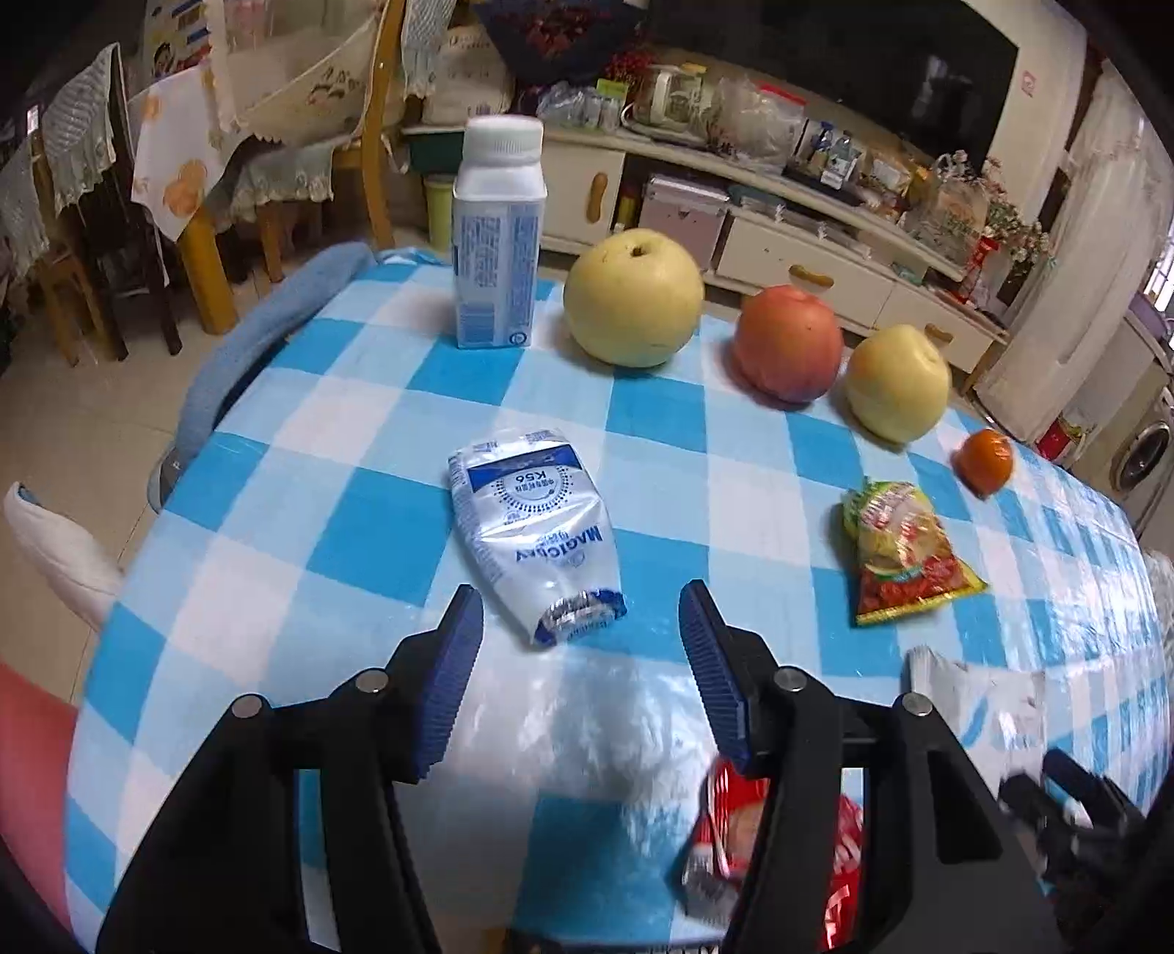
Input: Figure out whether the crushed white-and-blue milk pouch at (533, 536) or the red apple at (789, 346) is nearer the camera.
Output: the crushed white-and-blue milk pouch
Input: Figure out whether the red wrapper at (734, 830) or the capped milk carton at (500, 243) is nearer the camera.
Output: the red wrapper
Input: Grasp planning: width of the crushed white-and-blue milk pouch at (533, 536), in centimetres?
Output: roughly 5.4 centimetres
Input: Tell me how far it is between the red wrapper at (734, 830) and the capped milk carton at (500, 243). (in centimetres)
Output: roughly 27.6 centimetres
